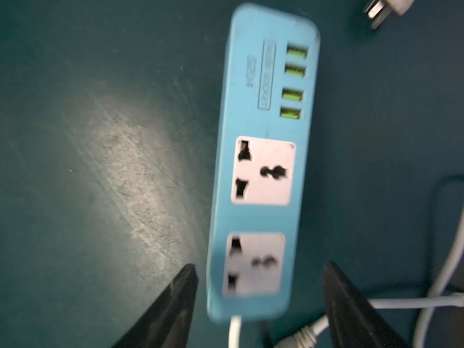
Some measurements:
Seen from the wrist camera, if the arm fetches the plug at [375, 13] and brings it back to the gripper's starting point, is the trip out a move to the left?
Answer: no
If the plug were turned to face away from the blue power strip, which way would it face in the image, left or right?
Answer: right
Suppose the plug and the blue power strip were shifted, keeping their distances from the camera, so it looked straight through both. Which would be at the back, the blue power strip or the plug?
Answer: the plug
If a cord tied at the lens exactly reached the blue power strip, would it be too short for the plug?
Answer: yes
